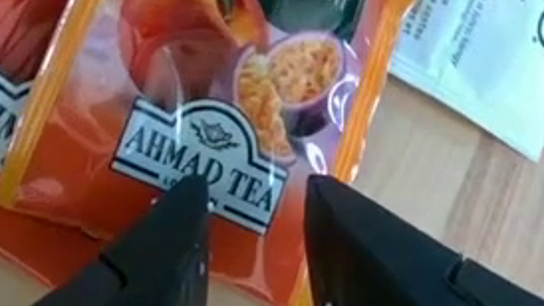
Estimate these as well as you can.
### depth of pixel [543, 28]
6.7 inches

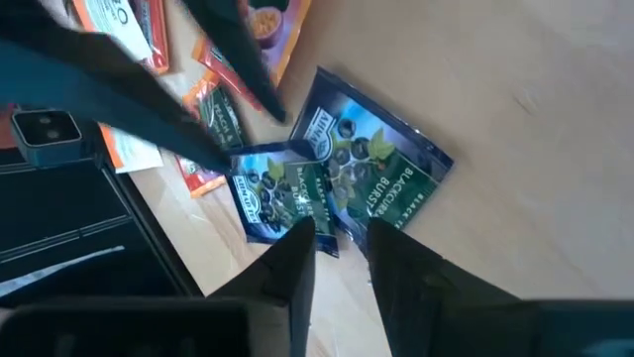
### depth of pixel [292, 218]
6.9 inches

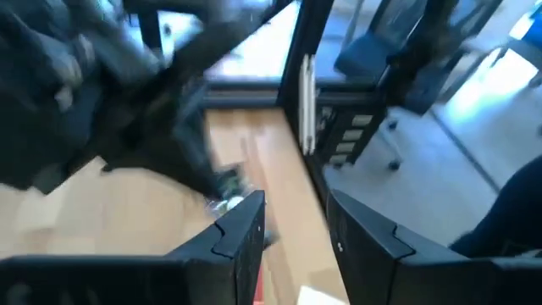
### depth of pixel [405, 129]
75.7 inches

